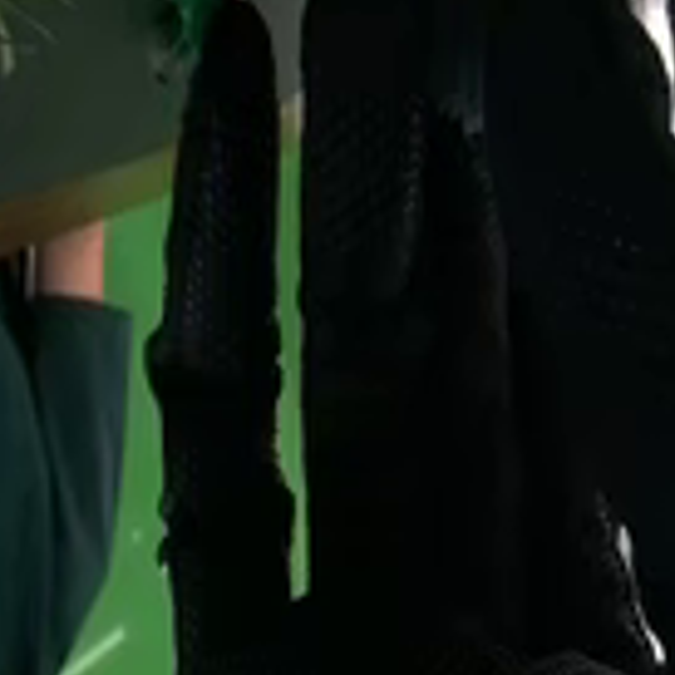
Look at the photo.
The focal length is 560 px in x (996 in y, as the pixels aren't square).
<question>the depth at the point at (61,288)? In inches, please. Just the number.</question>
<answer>29.8</answer>
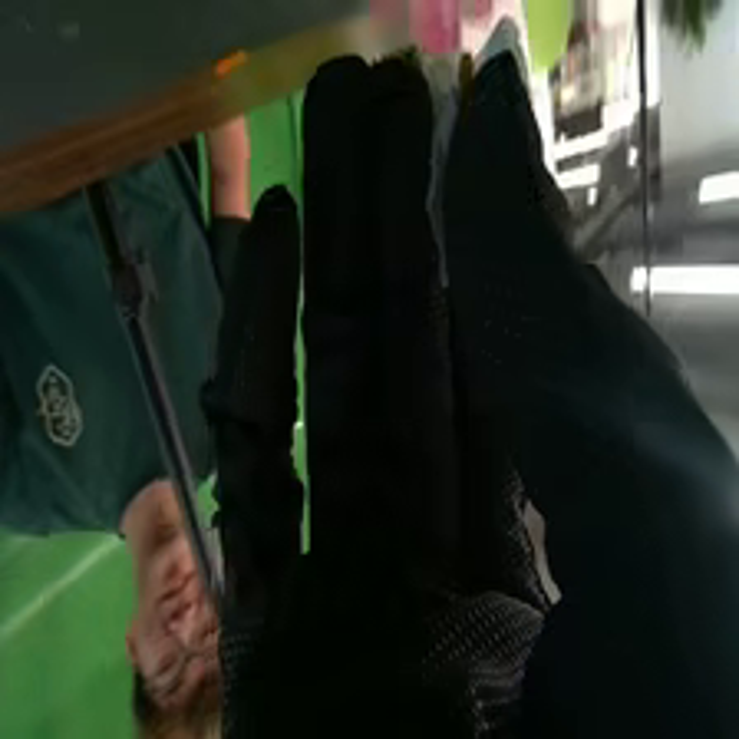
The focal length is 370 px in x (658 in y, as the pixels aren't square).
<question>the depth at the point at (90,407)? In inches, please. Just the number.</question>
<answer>23.8</answer>
